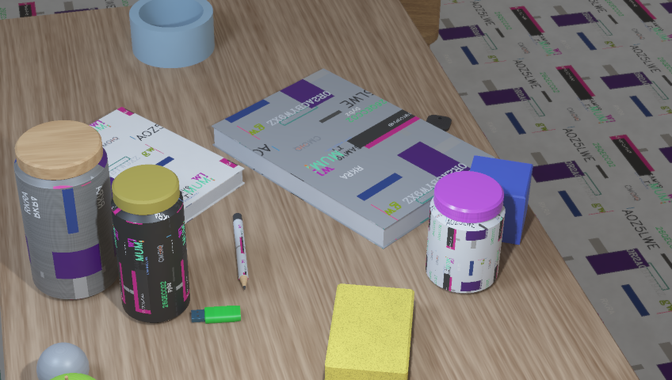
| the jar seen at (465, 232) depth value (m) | 1.1 |
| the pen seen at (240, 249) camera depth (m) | 1.2 |
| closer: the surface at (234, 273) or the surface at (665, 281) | surface at (234, 273) |
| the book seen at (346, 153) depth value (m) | 1.3 |
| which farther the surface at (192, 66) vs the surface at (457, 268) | surface at (192, 66) |
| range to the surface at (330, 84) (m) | 1.4 |
